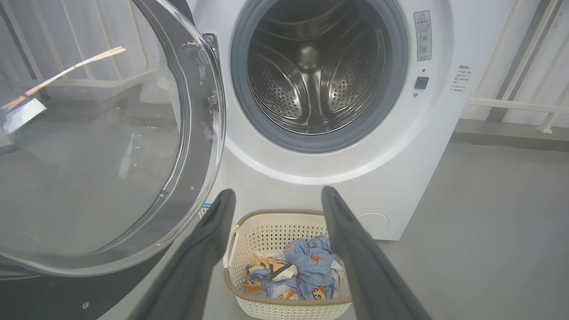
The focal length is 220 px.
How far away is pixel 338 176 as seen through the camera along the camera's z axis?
524mm

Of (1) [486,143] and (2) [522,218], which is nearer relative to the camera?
(2) [522,218]

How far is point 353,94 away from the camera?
45.6cm

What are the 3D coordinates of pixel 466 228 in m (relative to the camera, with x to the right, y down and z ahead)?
(0.579, 0.236, 0.681)

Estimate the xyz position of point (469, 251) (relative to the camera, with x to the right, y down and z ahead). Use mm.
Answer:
(530, 279, 611)

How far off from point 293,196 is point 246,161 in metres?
0.15

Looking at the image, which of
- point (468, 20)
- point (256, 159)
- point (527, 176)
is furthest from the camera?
point (527, 176)

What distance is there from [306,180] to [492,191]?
817 millimetres

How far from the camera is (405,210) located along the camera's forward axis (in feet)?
1.83

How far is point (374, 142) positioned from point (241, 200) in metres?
0.34

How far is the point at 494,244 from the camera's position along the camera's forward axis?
62.7 cm

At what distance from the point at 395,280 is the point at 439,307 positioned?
622 mm

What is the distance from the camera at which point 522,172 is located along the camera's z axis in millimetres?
942

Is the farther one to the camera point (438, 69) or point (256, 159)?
point (256, 159)

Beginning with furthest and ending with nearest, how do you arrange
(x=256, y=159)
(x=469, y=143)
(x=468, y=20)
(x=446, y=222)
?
(x=469, y=143) > (x=446, y=222) > (x=256, y=159) > (x=468, y=20)

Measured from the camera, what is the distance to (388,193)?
0.53 metres

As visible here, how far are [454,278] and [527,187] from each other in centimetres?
65.7

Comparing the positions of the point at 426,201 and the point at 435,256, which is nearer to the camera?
the point at 435,256

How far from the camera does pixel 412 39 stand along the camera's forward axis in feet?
1.20

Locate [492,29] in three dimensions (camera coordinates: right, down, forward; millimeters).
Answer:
(336, -199, 338)

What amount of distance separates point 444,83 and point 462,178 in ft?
2.38

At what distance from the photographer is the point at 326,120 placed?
19.18 inches

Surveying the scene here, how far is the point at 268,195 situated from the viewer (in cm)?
55.3
